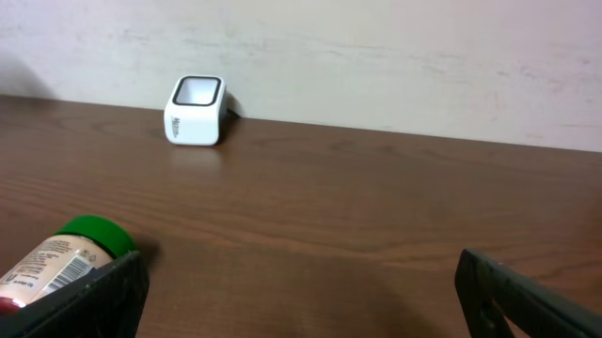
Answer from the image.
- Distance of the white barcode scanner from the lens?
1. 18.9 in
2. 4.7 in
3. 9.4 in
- 1.
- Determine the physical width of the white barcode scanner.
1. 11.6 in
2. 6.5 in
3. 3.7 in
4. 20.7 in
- 3.
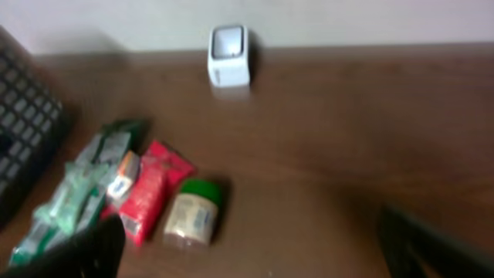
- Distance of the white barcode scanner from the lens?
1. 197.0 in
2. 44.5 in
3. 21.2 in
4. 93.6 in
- 3.
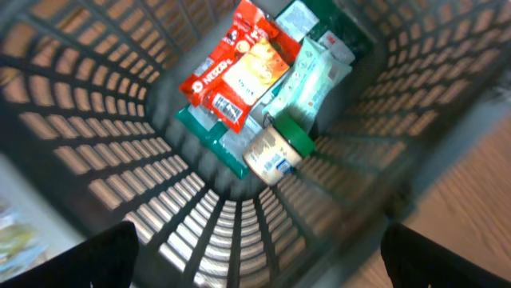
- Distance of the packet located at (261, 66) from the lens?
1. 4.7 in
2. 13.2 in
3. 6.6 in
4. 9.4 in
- 2.
